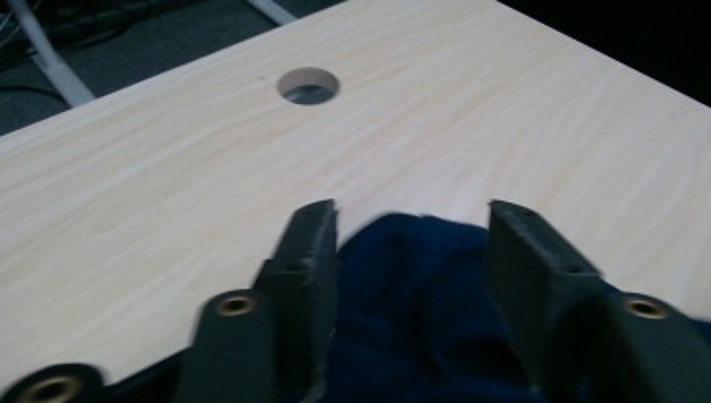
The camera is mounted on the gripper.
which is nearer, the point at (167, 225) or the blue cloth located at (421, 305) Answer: blue cloth located at (421, 305)
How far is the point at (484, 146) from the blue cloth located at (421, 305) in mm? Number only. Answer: 153
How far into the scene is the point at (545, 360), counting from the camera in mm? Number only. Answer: 74
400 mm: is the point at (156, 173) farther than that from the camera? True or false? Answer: false
